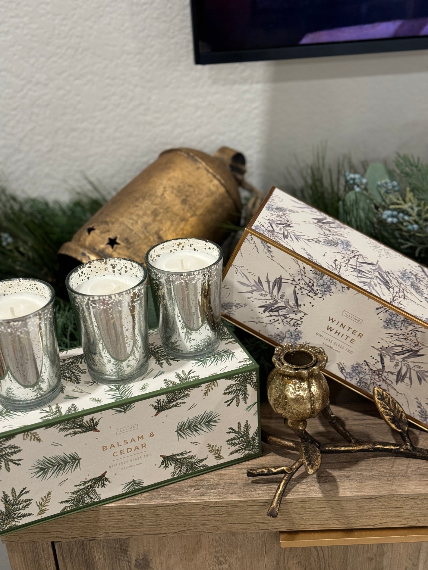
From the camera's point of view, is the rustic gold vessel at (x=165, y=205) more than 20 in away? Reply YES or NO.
YES
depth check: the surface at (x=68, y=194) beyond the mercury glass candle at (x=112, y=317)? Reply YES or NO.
YES
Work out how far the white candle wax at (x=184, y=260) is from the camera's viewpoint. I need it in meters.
approx. 0.579 m
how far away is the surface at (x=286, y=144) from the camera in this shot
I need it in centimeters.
approx. 84.9 cm
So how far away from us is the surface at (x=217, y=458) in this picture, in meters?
approx. 0.595 m
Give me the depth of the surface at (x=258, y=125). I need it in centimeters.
approx. 83.5 cm
